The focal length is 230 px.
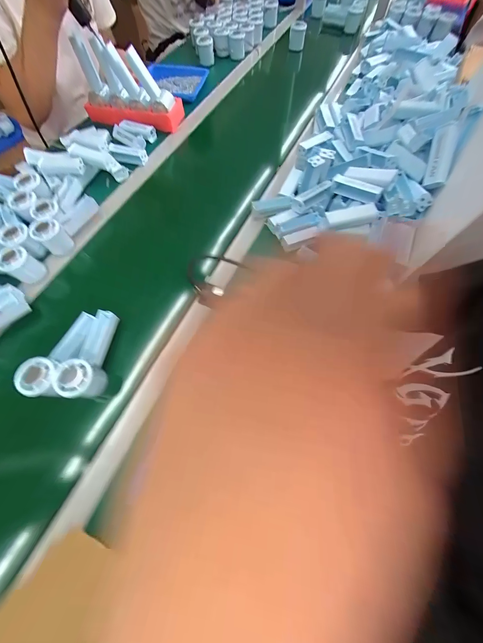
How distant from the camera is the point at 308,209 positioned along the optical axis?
52.2 centimetres

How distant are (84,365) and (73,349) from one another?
0.075 metres

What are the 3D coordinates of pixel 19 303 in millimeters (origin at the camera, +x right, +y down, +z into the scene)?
(-426, -35, 439)

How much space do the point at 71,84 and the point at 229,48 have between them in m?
0.617

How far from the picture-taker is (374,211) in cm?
45.6

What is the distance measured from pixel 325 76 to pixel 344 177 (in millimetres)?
1596

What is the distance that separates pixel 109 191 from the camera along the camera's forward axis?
0.626 m

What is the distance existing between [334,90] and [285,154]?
1.122m

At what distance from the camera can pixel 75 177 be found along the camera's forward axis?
571 millimetres

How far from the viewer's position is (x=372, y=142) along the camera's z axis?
0.556 metres

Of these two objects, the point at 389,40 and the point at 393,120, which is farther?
the point at 389,40

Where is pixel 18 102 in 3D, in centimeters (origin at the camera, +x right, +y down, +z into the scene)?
(-58.0, -57.1, 59.6)

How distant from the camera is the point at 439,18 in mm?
908

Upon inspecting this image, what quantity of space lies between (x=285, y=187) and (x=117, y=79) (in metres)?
0.570

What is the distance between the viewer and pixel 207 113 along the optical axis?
1.181 metres

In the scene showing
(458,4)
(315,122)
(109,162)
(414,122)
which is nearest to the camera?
(414,122)

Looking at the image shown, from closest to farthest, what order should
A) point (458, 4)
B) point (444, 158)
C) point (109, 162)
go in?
point (444, 158) → point (109, 162) → point (458, 4)

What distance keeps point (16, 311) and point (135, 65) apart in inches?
27.14

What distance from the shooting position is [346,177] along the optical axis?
503 millimetres

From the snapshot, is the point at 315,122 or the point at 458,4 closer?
the point at 315,122

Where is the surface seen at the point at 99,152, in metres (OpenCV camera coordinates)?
(-0.368, -0.442, 0.595)

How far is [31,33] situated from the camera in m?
0.526
